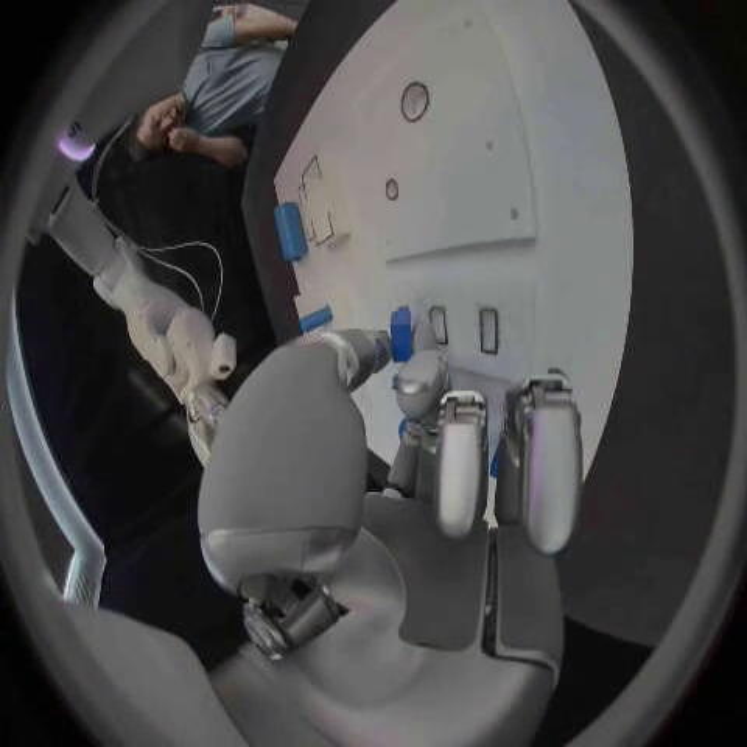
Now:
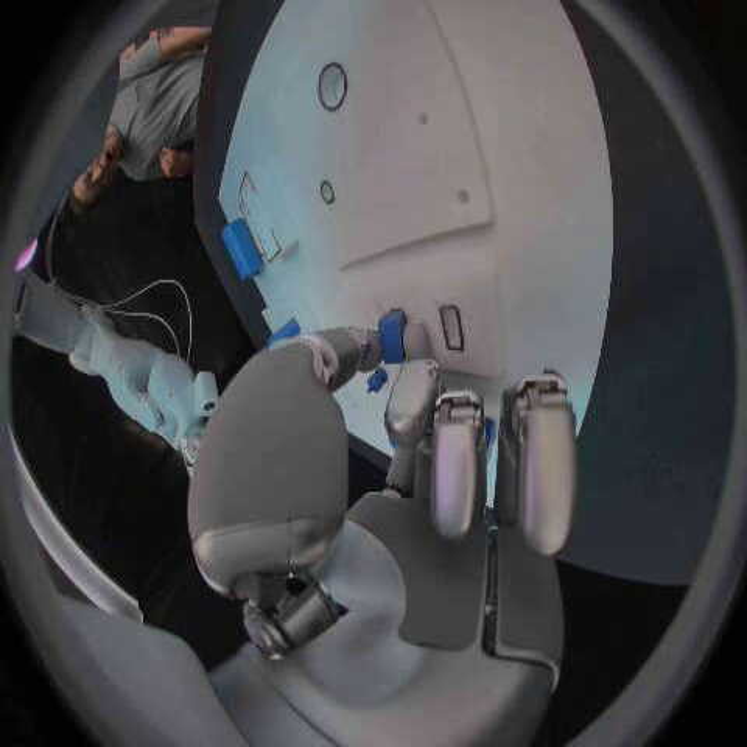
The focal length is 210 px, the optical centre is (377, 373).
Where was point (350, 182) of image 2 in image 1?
[416, 185]
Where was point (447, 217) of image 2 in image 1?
[498, 228]
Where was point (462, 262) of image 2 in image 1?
[505, 271]
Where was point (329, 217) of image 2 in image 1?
[388, 212]
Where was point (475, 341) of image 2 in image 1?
[508, 346]
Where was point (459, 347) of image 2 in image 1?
[493, 350]
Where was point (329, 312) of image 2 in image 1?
[367, 304]
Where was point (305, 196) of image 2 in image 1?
[369, 190]
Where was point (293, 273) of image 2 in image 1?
[337, 262]
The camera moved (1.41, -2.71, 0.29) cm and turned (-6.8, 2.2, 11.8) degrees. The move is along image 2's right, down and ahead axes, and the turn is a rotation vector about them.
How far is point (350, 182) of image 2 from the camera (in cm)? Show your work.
Match in image 1: (416, 185)
Lens distortion: too large to triangulate
Depth by eye: about 9.9 cm
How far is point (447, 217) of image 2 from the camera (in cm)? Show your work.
Match in image 1: (498, 228)
Lens distortion: too large to triangulate
Depth by eye: about 8.0 cm
